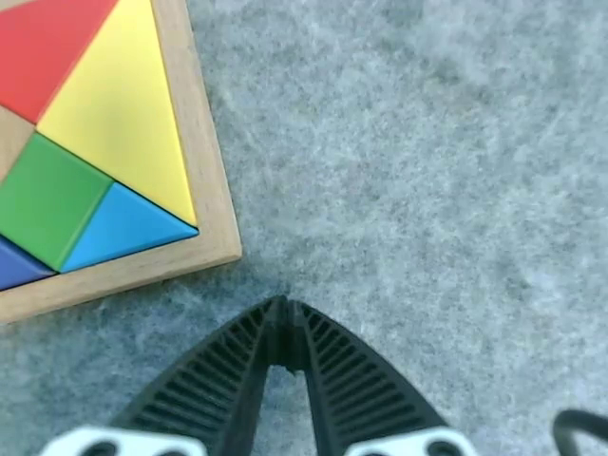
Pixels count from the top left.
How far is the surface at column 45, row 338 from where the picture was taken (cm)? Round it. Write numbers in words. Answer: Fourteen centimetres.
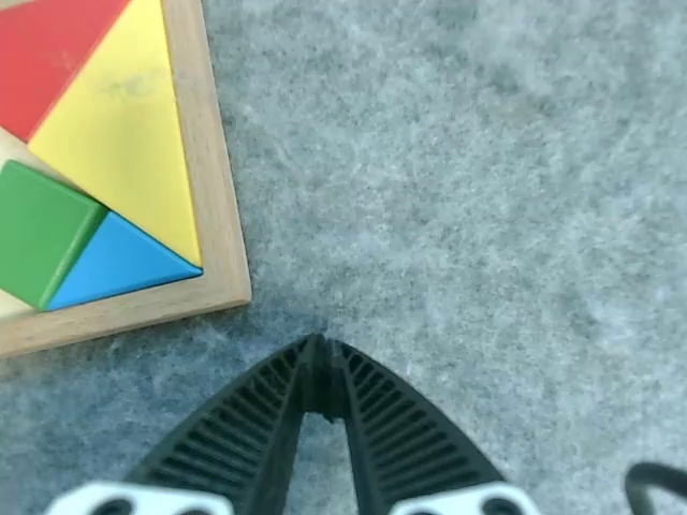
How far is the surface at column 396, row 264 from where the picture was taken (cm)? Round it. Write numbers in words. Answer: Thirteen centimetres.
